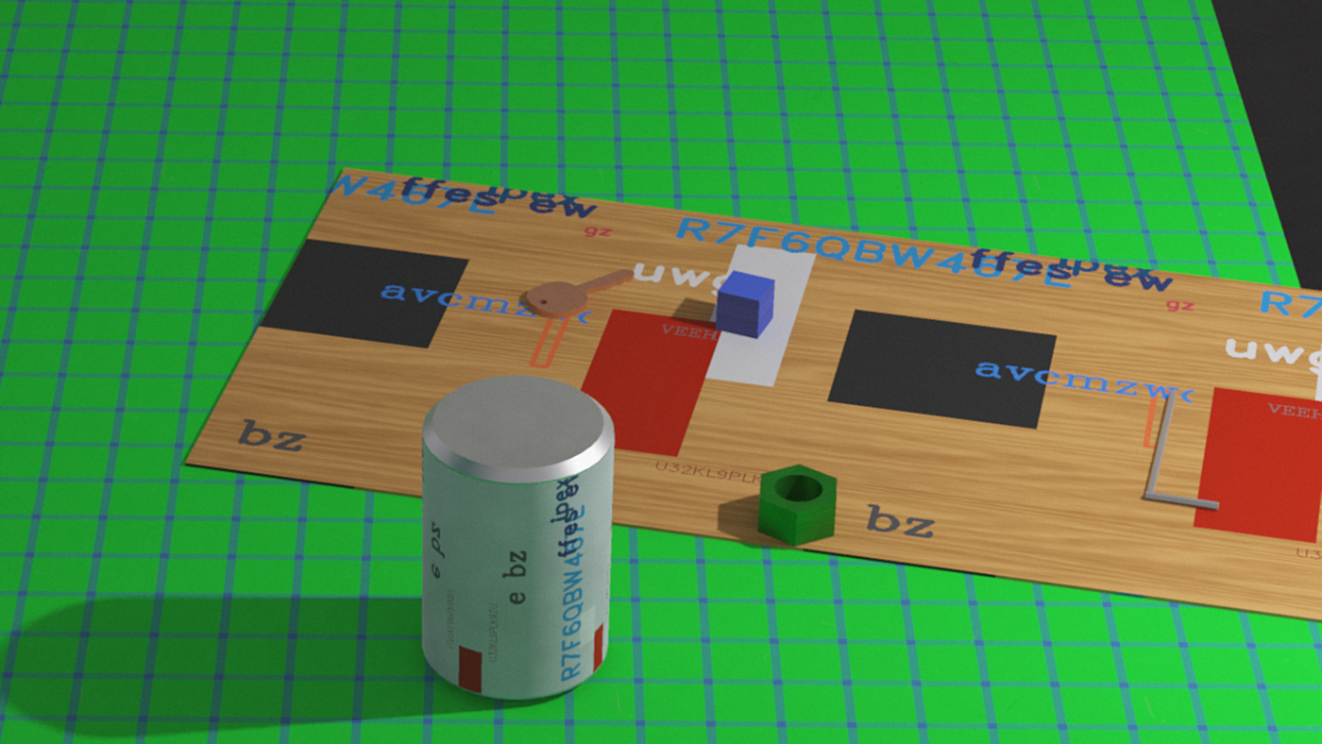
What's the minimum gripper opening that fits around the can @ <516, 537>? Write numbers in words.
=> Seven centimetres
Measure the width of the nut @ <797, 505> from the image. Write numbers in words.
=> Three centimetres
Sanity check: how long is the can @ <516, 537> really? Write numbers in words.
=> Thirteen centimetres
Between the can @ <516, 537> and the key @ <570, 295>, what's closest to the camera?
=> The can
